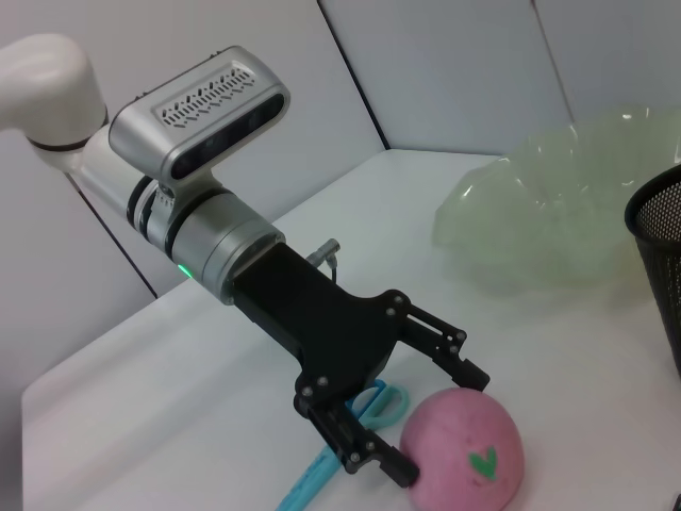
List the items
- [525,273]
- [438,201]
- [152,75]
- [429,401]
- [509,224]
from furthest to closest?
[152,75] → [438,201] → [509,224] → [525,273] → [429,401]

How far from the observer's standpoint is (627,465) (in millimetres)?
325

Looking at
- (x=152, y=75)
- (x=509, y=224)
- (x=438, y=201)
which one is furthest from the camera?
(x=152, y=75)

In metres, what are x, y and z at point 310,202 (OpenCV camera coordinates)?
(-0.053, -0.077, 0.915)

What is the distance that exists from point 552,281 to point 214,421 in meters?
0.293

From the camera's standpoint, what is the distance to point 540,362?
0.418 m

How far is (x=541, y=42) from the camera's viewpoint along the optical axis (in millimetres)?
585

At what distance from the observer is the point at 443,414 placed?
330mm

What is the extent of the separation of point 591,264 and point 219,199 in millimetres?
249

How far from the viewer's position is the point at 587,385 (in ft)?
1.254

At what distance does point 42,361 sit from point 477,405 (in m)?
0.674

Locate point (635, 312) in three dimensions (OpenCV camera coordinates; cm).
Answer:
(18.5, 3.6, 41.8)

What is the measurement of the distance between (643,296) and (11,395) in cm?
74.3

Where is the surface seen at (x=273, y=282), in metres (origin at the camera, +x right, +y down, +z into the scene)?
(-0.041, 0.014, 0.357)

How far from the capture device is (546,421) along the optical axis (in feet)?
1.228

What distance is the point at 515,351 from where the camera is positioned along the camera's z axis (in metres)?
0.438

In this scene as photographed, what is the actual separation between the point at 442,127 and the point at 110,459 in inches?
20.79

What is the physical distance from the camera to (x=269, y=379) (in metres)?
0.554

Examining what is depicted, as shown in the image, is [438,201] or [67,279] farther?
[67,279]

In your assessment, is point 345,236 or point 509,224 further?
point 345,236

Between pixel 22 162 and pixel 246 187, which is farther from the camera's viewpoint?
pixel 246 187

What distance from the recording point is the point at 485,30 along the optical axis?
2.090ft

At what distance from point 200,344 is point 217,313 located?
5.7 cm
